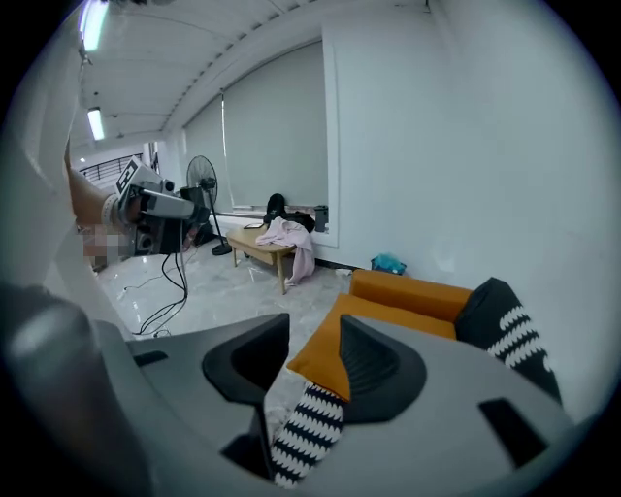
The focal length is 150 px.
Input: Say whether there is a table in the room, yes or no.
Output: Yes, there is.
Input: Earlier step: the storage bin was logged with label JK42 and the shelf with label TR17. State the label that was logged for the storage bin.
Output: The storage bin was logged with label JK42.
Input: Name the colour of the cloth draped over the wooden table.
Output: The cloth is pale pink.
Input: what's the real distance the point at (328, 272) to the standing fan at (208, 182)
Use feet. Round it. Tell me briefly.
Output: Approximately 6 feet.
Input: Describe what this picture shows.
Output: A wide-angle view past a gripper's jaws shows a pale room with an orange seat, patterned black-and-white fabric, a wooden table with clothing on it, a fan, and an arm near another device on the left.
